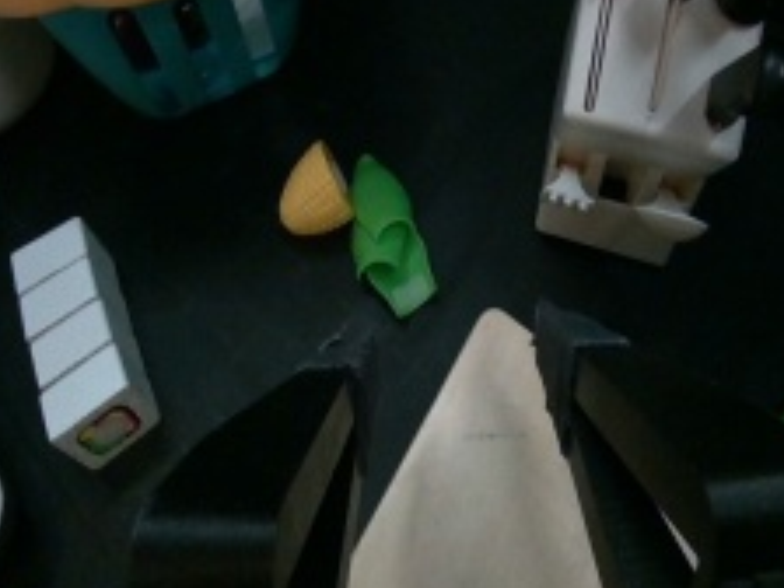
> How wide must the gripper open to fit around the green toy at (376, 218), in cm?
~4 centimeters
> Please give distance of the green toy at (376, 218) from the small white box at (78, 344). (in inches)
~6 inches
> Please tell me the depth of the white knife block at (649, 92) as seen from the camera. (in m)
~0.22 meters
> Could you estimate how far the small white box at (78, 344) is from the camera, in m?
~0.26 meters
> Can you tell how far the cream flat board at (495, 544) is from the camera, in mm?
~157 millimeters
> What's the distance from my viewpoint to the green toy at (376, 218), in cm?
~30 centimeters
